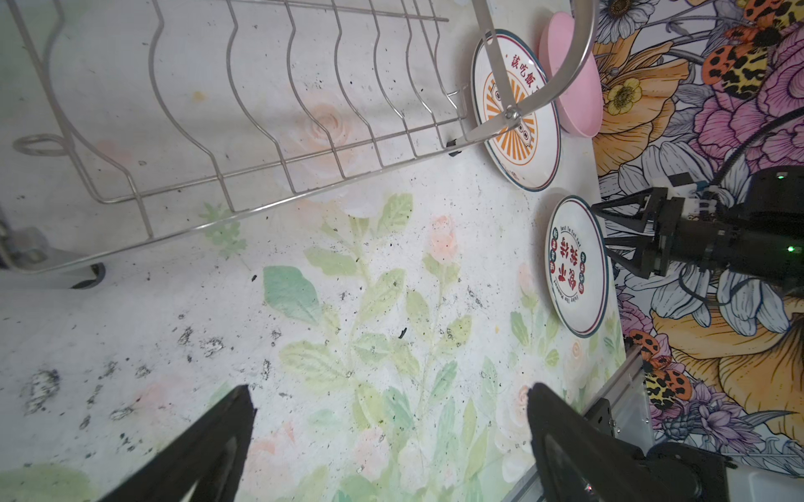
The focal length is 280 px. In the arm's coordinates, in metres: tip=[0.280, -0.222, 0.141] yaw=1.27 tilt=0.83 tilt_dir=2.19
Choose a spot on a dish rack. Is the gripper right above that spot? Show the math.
Dish rack: at (261, 130)
Where the gripper would land: (287, 345)
Gap right in the image ~ -0.028 m
Gap up in the image ~ 0.139 m
Image right, in the arm's axes = (cos(yaw), sin(yaw)) = (cos(1.27), sin(1.27)) = (0.296, 0.955)
Image up, in the arm's axes = (-sin(yaw), cos(yaw)) = (-0.955, 0.296)
Move = gap right * image right + gap up * image up = -0.028 * (0.296, 0.955) + 0.139 * (-0.955, 0.296) = (-0.141, 0.014) m
Target = tip + move = (0.280, -0.222) + (-0.141, 0.014) = (0.139, -0.208) m
Length of the move = sqrt((-0.141)**2 + 0.014**2) = 0.142 m
Lined up (within 0.02 m)? 0.142 >= 0.02, so no
